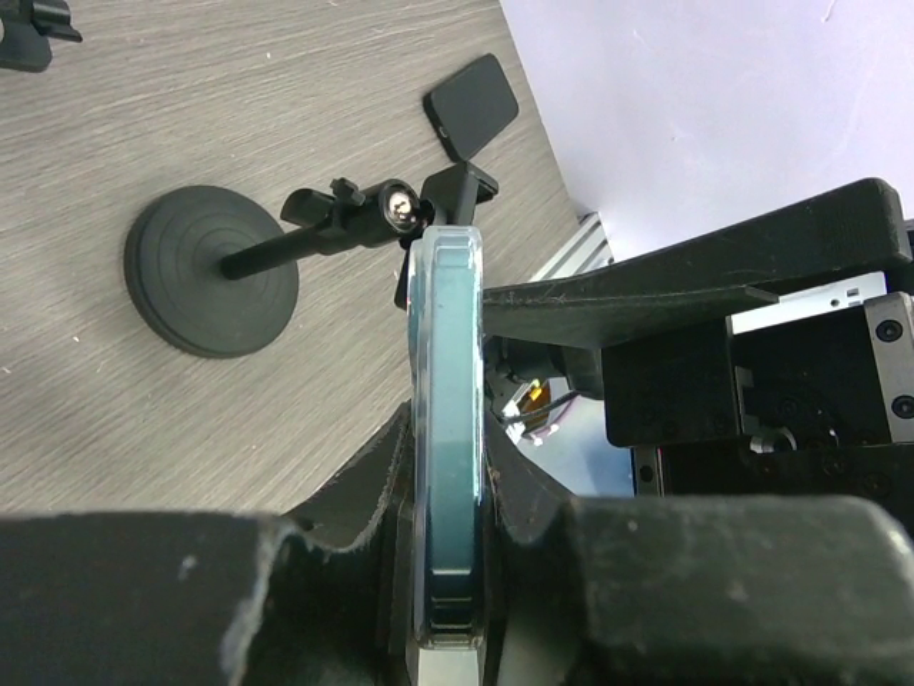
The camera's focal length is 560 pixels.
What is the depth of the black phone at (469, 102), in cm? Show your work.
Actual size ≈ 7.4 cm
Endpoints: (452, 76), (492, 137)
Apparent size = sqrt((492 - 452)^2 + (137 - 76)^2) = 73 px
Depth = focal length * actual size / apparent size = 560 * 7.4 / 73 = 56.8 cm
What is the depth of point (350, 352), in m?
0.45
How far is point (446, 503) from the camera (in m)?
0.09
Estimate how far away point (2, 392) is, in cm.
27.6
